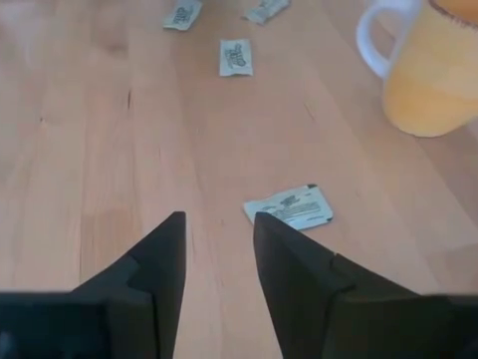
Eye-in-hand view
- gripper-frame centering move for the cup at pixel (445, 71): 15.8 centimetres right; 4.8 centimetres up
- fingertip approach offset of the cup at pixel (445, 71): 13.0 centimetres
